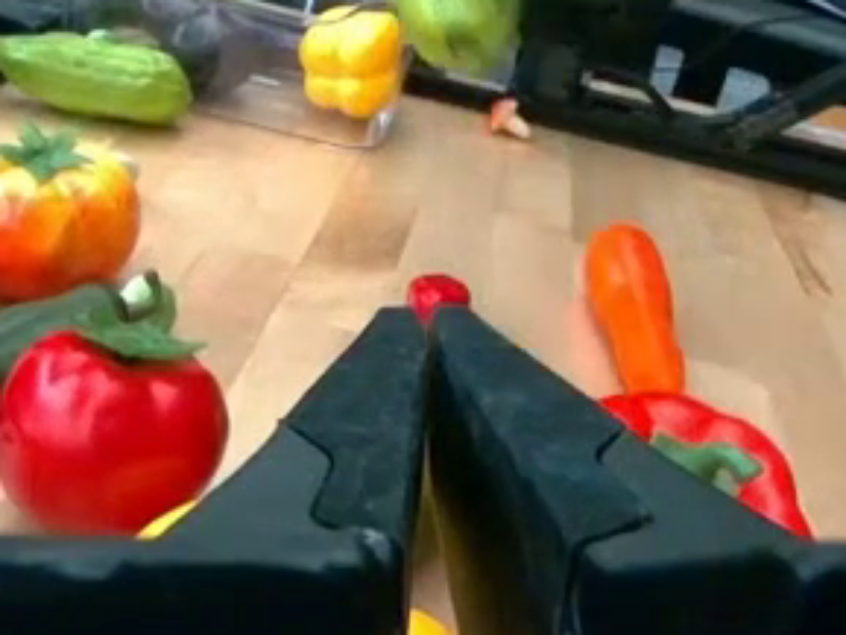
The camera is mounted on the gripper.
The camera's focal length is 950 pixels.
Suppose someone stood far beyond both objects, looking straight back toward the camera. Which would be nearer to them, the yellow pepper @ (352,62) or the tomato @ (109,428)?
A: the yellow pepper B: the tomato
A
If you extend the line from the yellow pepper @ (352,62) through the tomato @ (109,428) beyond the tomato @ (109,428), does it keep heading left or right horizontally?
A: left B: right
A
Pushing the tomato @ (109,428) from its right side in the image, would it travel toward the edge or the middle of the photo?
A: the middle B: the edge
B
If pixel rows were numbered from the bottom of the photo upward, which of the yellow pepper @ (352,62) or the tomato @ (109,428) would sit on a higher-numbered row?
A: the tomato B: the yellow pepper
B
With y measured downward from the top of the image, whose center has the higher y number, the tomato @ (109,428) or the yellow pepper @ (352,62)?
A: the yellow pepper B: the tomato
B
